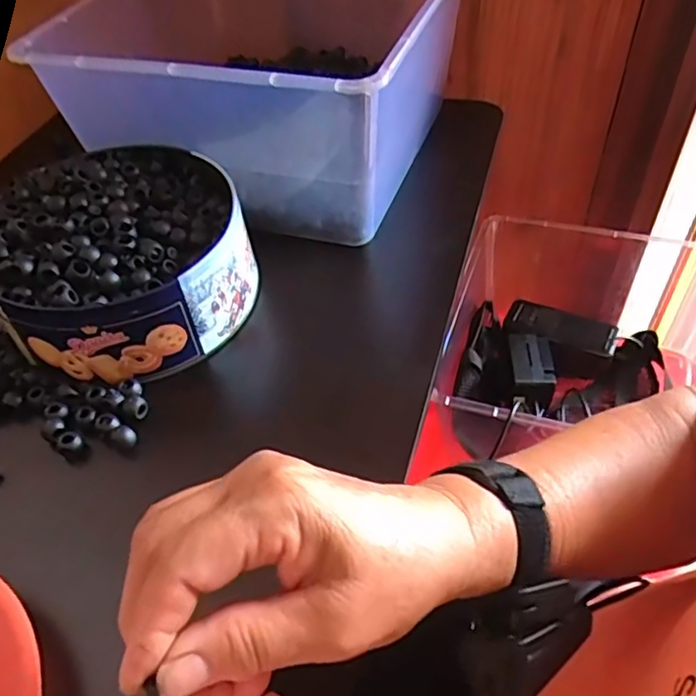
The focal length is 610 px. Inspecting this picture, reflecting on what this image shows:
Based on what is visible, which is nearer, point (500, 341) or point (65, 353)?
point (65, 353)

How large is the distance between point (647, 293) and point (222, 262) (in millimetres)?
632

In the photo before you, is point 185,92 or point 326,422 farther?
point 326,422

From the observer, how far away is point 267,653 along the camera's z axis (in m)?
0.19

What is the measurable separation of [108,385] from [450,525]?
0.27m

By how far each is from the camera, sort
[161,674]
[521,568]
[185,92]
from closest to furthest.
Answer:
[161,674]
[521,568]
[185,92]

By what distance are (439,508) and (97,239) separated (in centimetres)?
29.4

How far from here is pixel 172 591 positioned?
0.618 ft

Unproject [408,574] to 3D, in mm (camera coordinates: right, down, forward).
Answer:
(21, 80, 211)

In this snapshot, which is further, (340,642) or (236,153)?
(236,153)

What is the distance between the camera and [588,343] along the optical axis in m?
0.72

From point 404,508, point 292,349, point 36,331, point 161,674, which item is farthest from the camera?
point 292,349

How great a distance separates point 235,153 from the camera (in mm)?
469

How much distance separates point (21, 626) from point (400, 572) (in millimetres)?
198

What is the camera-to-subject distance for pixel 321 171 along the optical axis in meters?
0.45

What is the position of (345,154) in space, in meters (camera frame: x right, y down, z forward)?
(-0.002, -0.134, 0.427)

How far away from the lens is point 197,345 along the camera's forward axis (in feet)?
1.36

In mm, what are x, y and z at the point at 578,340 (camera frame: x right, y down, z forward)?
(272, -8, 722)

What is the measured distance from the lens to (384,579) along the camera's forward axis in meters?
0.20

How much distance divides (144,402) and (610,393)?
1.814ft

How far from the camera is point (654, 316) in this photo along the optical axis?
0.85 metres

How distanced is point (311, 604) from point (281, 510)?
0.107 ft

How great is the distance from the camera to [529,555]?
0.846 feet
